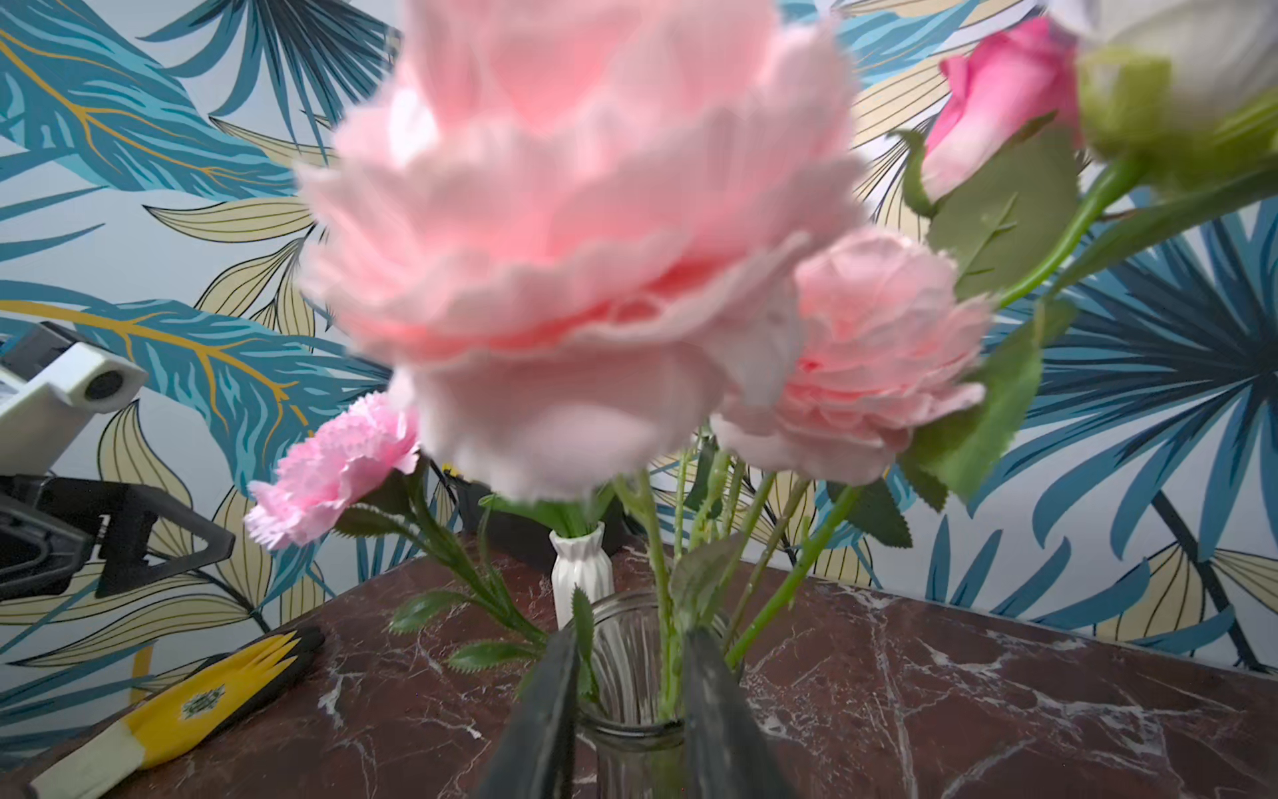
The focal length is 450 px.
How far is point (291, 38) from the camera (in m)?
0.72
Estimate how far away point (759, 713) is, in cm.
44.1
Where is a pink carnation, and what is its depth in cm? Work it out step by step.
Location: (333, 465)
Opposite edges: (313, 435), (359, 499)
Size in pixels = sqrt((359 - 313)**2 + (499 - 435)**2) = 79 px
True size ~ 3.0 cm
Depth = focal length * true size / size in pixels = 450 * 3.0 / 79 = 17.1 cm
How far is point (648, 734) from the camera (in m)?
0.18
